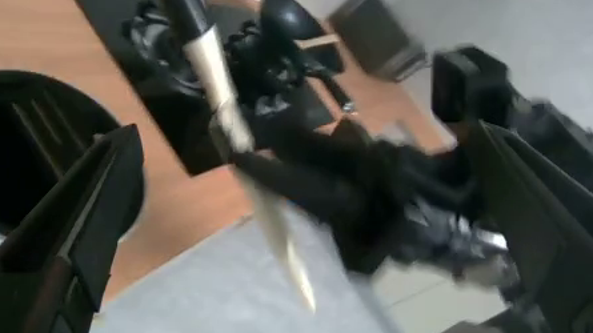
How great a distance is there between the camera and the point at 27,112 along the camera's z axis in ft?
0.868

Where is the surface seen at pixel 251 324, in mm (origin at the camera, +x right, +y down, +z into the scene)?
(-185, 633, 1722)

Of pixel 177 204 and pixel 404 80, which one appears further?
pixel 404 80

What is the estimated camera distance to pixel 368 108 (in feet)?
4.940

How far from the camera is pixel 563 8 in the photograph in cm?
177.6

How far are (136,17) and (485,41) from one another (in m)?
1.624

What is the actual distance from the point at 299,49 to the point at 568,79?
55.70 inches

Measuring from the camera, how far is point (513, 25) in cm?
185.4

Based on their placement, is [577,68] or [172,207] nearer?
[172,207]

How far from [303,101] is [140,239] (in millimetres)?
662

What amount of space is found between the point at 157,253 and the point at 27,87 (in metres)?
0.315

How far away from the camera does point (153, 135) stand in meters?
0.647

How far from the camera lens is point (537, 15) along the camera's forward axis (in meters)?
1.813

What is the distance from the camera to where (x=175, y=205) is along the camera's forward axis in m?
0.606

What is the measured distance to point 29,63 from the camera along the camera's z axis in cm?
53.1

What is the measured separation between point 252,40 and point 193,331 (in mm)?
1039

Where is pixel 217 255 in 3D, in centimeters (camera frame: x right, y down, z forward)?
(-32.4, 36.1, 174.3)

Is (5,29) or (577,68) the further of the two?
(577,68)

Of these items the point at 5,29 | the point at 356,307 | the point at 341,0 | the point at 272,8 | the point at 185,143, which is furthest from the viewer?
the point at 356,307

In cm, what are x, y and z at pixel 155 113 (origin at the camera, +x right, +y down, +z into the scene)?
(-22.9, -8.5, 67.9)

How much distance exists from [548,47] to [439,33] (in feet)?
1.455

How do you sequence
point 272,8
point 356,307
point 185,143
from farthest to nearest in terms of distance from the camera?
point 356,307, point 272,8, point 185,143

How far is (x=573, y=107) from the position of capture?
181.5 centimetres
